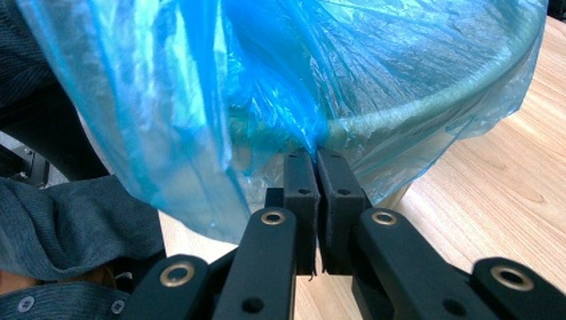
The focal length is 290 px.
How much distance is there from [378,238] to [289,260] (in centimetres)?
2.0

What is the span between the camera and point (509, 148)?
30.6 centimetres

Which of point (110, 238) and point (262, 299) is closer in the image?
point (262, 299)

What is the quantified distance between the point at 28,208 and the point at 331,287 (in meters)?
0.323

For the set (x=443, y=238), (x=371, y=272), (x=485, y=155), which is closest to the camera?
(x=371, y=272)

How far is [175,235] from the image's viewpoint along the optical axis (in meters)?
0.306

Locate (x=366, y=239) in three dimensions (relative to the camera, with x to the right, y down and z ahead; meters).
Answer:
(0.019, 0.018, 0.065)

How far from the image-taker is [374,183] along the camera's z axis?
0.170 meters

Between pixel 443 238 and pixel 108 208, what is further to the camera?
pixel 108 208

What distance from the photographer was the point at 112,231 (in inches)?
12.57

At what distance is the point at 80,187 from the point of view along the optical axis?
0.372 metres

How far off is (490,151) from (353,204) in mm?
312

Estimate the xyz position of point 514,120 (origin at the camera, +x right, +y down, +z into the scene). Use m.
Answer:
(0.263, -0.044, 0.326)

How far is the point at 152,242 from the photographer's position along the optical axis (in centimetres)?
33.9

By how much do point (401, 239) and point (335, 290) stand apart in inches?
8.53

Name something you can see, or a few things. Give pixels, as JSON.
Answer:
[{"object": "blue bag", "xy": [401, 74]}]

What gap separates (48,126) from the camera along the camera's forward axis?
414 millimetres

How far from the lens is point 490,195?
28.1cm
